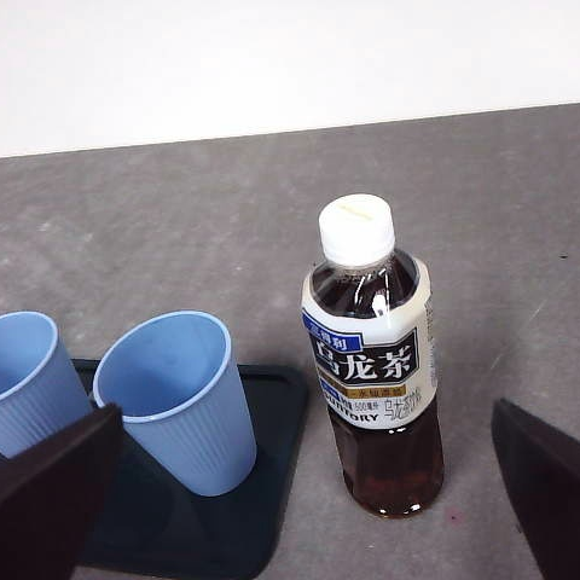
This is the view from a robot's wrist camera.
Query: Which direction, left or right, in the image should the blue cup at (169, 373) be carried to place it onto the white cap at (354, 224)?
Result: right
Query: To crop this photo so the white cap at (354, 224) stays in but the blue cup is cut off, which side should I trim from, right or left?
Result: left
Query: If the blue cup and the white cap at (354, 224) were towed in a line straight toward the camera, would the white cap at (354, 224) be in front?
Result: yes
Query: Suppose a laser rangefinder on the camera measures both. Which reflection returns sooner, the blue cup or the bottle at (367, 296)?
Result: the bottle
